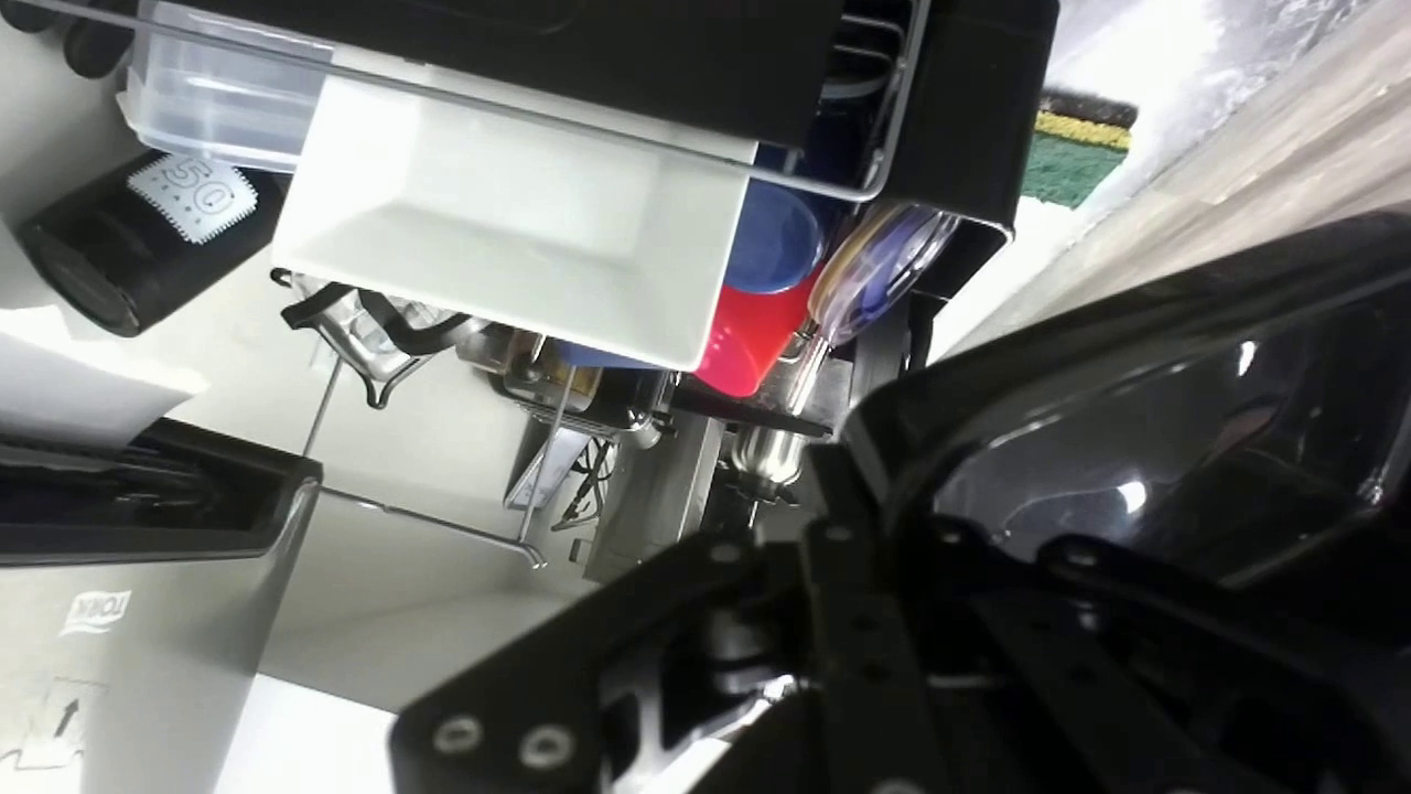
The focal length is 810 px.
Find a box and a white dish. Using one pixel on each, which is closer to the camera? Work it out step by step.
Box: pixel (1167, 440), depth ≈ 17.6 cm
White dish: pixel (517, 210), depth ≈ 34.0 cm
Comparison: 17.6 < 34.0
Closer to the camera: box
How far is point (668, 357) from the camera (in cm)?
32.0
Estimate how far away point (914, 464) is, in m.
0.14
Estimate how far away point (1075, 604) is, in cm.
11.1
